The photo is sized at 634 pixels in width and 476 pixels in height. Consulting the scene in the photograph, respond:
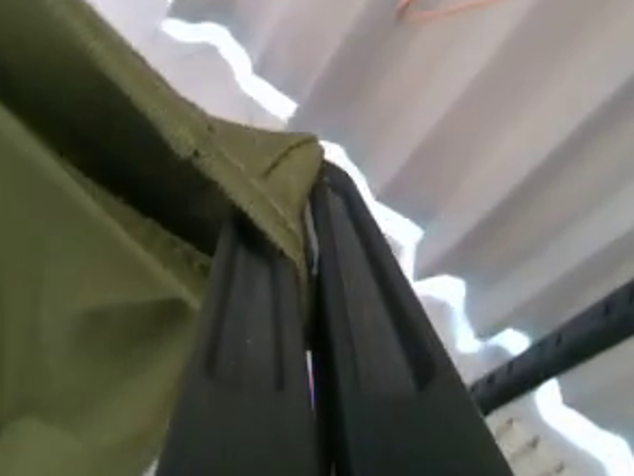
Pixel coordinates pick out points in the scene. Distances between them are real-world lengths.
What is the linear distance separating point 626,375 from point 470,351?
0.283 m

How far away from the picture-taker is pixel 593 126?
1.223 m

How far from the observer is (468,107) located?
136.9 centimetres

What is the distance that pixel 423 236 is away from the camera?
155.6cm

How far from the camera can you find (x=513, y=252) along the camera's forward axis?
4.696 feet

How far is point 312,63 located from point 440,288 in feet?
1.853

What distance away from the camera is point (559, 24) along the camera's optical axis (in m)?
1.204

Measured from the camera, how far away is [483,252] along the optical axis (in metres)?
1.462

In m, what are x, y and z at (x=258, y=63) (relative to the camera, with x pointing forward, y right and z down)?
(1.647, -0.145, -0.416)

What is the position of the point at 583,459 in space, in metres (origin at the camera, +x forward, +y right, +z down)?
(1.480, 0.516, 0.435)

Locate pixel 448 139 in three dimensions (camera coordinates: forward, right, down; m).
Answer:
(1.426, 0.255, -0.198)

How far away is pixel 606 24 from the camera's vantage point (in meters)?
1.164

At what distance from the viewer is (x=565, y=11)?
3.905 feet

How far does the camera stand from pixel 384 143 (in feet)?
5.031
